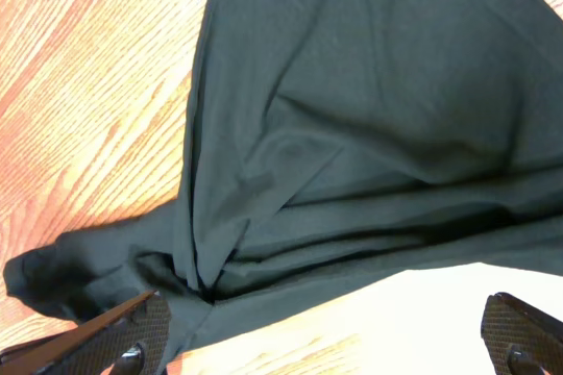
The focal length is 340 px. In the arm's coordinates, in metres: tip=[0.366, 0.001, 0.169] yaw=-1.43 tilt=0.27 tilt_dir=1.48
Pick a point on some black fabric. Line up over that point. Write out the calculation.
Black fabric: at (419, 136)
Going straight down, the gripper lands at: (387, 154)
Offset right in the picture: about 0.021 m
Offset up in the picture: about 0.012 m
Picture right, in the arm's axes = (cos(yaw), sin(yaw)) = (cos(-1.43), sin(-1.43)) = (0.140, -0.990)
Picture up, in the arm's axes = (-sin(yaw), cos(yaw)) = (0.990, 0.140)
Move = offset right * picture right + offset up * picture up = 0.021 * (0.140, -0.990) + 0.012 * (0.990, 0.140) = (0.015, -0.019) m
Target = tip + move = (0.366, 0.001) + (0.015, -0.019) = (0.381, -0.018) m
Distance to move = sqrt(0.015^2 + (-0.019)^2) = 0.024 m
Already lined up (within 0.02 m)? 0.024 >= 0.02, so no
